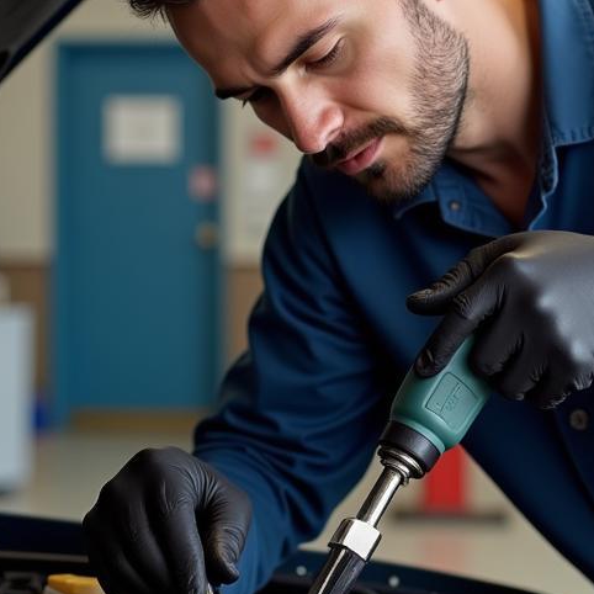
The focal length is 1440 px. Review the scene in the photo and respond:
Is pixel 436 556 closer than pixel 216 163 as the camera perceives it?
Yes

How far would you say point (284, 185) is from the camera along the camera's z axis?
829cm

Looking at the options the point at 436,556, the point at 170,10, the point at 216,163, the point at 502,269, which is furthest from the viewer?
the point at 216,163

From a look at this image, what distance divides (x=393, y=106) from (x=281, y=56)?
125mm

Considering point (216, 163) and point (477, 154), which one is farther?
point (216, 163)

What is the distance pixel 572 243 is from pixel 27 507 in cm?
471

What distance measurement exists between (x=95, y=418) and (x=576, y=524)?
23.9ft

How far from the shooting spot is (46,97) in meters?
8.30

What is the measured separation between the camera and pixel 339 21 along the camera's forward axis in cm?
113

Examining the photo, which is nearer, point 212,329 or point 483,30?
point 483,30

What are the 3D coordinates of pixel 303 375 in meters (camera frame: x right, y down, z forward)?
(0.01, 0.08, 1.43)

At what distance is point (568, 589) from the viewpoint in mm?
3978

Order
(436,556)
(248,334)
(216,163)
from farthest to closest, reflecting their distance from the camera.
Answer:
1. (216,163)
2. (436,556)
3. (248,334)

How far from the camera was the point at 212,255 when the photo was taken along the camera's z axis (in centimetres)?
835

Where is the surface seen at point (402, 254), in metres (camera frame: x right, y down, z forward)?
(0.10, -0.04, 1.39)

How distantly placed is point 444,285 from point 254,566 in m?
0.38

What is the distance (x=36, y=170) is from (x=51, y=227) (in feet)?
1.10

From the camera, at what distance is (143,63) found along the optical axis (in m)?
8.34

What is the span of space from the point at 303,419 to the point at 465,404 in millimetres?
408

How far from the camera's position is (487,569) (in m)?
4.40

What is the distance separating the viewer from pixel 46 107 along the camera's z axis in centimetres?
830

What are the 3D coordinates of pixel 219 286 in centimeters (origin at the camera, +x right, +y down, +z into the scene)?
(-44, -6, 832)

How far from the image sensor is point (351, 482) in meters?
1.48
